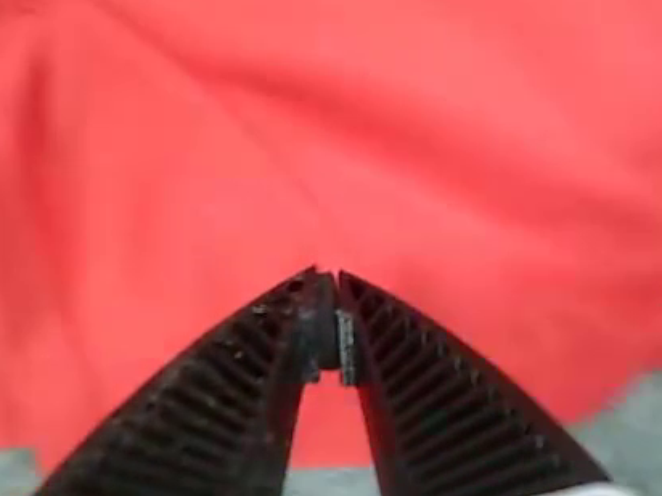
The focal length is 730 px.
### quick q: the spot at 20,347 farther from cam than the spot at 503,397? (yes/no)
Yes

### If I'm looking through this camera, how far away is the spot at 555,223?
I'd say 18.8 centimetres.

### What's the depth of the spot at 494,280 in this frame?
Maybe 19.5 centimetres.

